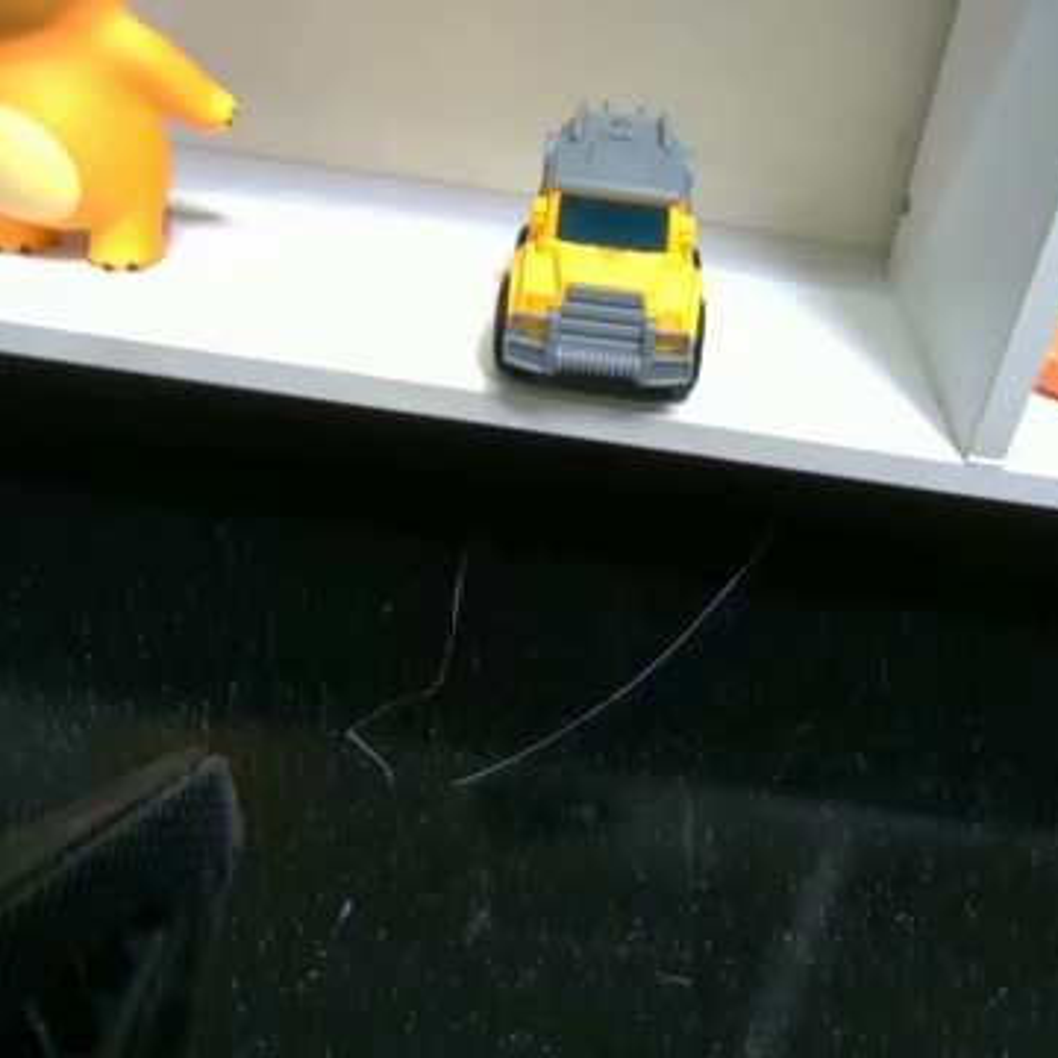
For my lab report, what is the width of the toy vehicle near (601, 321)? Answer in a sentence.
The toy vehicle near (601, 321) has a width of 52 mm.
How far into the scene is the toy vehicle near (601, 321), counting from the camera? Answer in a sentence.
In this image, the depth of the toy vehicle near (601, 321) is roughly 266 mm.
